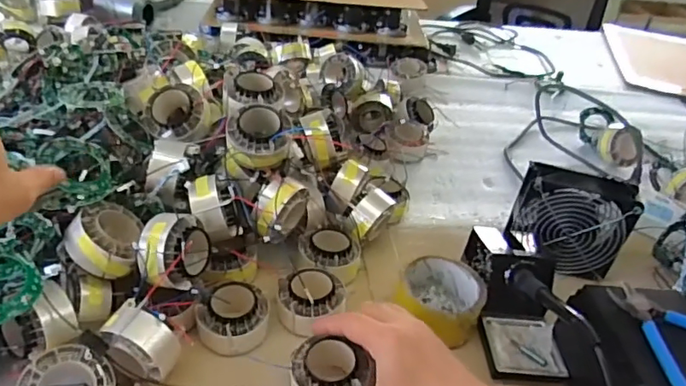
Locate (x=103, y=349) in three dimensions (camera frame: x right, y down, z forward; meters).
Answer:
(-0.192, 0.125, 0.436)

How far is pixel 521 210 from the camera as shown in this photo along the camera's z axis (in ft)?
2.039

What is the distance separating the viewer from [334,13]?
3.700ft

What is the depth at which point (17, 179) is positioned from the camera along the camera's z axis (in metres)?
0.385

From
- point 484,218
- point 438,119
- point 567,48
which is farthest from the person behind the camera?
point 567,48

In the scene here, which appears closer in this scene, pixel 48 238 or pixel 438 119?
pixel 48 238

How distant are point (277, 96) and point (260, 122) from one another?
62 mm

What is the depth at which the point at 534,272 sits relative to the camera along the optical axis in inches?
20.92

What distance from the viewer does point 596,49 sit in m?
1.376

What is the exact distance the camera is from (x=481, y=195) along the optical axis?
0.777m

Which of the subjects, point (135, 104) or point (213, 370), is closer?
point (213, 370)

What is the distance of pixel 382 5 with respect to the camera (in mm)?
1182

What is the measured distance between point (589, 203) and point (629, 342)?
191 mm

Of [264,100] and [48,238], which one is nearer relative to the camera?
[48,238]

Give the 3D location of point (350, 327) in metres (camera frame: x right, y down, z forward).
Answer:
(0.006, 0.110, 0.444)

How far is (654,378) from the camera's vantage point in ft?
1.379

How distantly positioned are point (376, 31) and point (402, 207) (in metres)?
0.562

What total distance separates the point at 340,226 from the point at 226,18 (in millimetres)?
661

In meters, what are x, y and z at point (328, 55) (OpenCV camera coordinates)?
(-0.023, -0.225, 0.892)

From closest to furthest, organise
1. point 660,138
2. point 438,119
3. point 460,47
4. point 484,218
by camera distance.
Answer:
point 484,218 < point 438,119 < point 660,138 < point 460,47

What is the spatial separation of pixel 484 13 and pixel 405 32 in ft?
3.698

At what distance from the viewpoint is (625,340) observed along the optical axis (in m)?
0.455

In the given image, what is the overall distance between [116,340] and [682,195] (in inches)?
29.40
